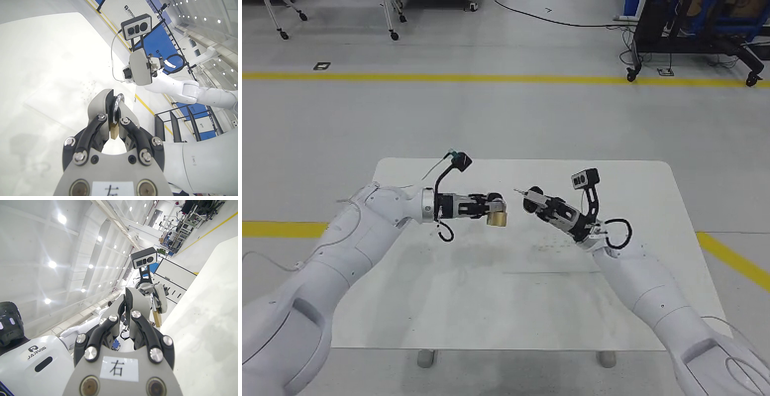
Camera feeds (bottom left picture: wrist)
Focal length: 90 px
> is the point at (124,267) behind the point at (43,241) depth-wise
yep
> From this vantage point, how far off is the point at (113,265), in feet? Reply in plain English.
The distance between the lens and the point at (113,265) is 19.6 feet.
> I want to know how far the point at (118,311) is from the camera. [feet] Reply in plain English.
The distance from the camera to the point at (118,311) is 0.3 feet.
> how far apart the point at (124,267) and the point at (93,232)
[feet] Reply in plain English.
Measured point to point, the point at (124,267) and the point at (93,232) are 12.0 feet apart.
